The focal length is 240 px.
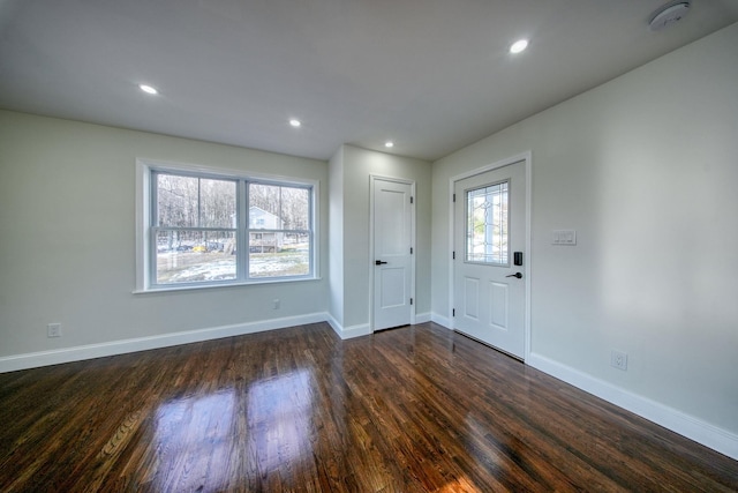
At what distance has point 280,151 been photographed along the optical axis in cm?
334

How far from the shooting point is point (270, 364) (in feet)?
8.07

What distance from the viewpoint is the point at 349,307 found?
3.14m

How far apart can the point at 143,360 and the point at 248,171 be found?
2456mm

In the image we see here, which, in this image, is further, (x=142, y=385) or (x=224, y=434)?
(x=142, y=385)

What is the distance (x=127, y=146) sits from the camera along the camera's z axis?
2668 millimetres

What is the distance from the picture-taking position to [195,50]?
1601 millimetres

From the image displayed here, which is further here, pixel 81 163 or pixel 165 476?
pixel 81 163

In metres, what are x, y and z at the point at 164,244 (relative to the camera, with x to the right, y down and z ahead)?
(-2.57, -0.03, 2.97)

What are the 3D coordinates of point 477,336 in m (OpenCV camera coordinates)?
(1.38, 1.14, 3.01)

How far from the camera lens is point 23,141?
2.33m

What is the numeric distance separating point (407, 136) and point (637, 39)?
1841 mm

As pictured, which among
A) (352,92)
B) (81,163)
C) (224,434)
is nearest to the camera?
(224,434)

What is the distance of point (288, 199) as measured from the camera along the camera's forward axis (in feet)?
11.9

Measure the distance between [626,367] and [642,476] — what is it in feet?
2.58

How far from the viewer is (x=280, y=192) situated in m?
3.57

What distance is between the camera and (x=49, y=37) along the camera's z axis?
1505 millimetres

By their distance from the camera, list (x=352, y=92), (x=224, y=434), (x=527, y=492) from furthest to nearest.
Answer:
(x=352, y=92) → (x=224, y=434) → (x=527, y=492)

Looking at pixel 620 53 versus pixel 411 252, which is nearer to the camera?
pixel 620 53

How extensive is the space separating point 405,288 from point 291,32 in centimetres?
301

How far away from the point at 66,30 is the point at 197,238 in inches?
82.7

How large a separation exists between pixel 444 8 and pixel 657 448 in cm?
290

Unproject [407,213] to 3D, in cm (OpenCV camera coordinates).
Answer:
(58, -50, 354)
